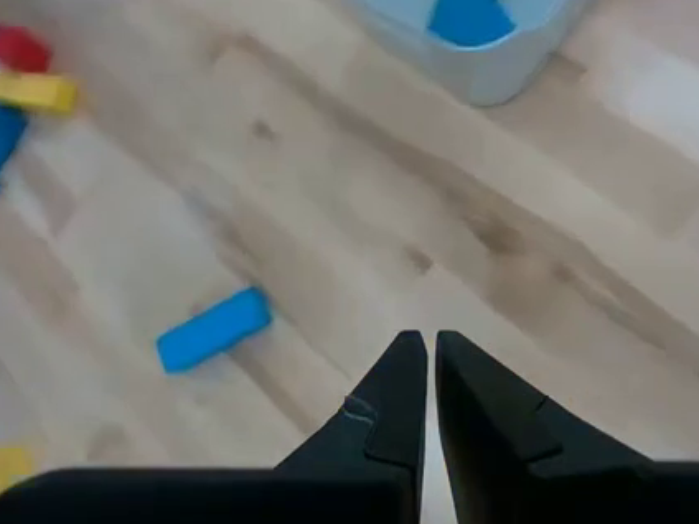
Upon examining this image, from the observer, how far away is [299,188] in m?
0.36

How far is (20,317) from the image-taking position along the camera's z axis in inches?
16.40

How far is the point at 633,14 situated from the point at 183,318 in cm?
34.1

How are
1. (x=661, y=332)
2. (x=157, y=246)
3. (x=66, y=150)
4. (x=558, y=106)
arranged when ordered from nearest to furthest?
1. (x=661, y=332)
2. (x=558, y=106)
3. (x=157, y=246)
4. (x=66, y=150)

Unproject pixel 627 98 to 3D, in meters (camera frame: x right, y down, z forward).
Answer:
(0.160, -0.094, 0.296)

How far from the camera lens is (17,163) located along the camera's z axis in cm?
44.7

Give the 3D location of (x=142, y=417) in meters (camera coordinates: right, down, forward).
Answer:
(-0.137, 0.104, 0.366)

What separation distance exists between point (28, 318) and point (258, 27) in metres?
0.27

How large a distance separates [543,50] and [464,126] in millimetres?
61

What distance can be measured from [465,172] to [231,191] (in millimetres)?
160

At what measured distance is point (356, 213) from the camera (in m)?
0.34

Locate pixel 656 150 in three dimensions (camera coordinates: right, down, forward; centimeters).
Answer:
(17.2, -6.2, 28.6)

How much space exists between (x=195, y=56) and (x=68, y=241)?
0.548 ft

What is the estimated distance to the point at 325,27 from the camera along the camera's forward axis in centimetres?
37.3

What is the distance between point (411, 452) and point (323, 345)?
0.897 ft

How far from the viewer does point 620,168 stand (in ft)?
0.95

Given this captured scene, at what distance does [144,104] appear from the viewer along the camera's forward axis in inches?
16.31

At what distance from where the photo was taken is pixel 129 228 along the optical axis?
0.40 m

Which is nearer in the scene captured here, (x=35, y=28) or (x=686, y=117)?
(x=686, y=117)

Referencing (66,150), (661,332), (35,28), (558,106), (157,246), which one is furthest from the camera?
(35,28)

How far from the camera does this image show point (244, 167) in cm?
37.4

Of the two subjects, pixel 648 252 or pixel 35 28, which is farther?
pixel 35 28
